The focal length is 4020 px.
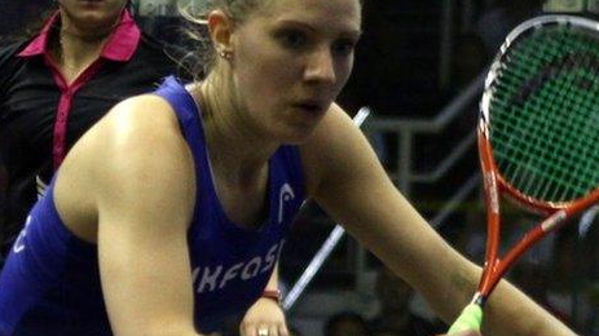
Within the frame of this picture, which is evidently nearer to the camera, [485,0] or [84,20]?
[84,20]

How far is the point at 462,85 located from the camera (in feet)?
39.3

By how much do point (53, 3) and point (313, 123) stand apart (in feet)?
21.5

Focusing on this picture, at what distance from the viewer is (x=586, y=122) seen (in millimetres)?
6701

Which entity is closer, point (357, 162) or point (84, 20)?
point (357, 162)

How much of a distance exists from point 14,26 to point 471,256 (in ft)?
5.11

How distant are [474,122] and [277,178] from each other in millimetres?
6253

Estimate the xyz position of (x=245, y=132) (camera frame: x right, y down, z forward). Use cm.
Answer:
(-8, -5, 559)

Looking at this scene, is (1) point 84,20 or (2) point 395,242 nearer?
(2) point 395,242

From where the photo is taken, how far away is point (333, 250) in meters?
12.1

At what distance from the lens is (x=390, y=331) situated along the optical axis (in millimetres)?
11879

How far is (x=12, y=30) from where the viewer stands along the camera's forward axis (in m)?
12.1

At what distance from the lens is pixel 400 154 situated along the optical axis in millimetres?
11973

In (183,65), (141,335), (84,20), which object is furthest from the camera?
(84,20)

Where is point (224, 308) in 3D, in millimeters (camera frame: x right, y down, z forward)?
(-108, 202, 5784)

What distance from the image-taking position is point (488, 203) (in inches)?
245

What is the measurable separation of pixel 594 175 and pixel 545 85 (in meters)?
0.24

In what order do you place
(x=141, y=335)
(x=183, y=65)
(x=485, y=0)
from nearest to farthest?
(x=141, y=335)
(x=183, y=65)
(x=485, y=0)

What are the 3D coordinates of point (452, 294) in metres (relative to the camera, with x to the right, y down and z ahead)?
(0.23, 0.19, 6.04)

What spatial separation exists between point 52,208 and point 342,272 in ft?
21.3

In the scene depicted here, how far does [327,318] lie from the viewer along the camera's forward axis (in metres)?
12.0

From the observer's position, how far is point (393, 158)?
1197 centimetres

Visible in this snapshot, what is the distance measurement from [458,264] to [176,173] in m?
0.85
